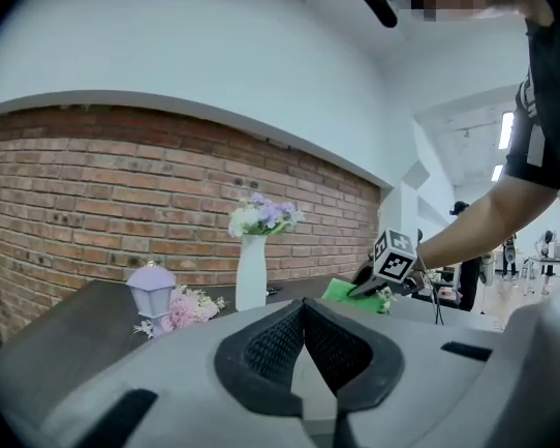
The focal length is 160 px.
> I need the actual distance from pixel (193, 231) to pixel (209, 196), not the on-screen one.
It's about 15.1 cm.
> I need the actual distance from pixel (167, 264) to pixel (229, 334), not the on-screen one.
It's about 62.1 cm.
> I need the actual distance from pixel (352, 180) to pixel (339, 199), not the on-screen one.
It's about 20.7 cm.
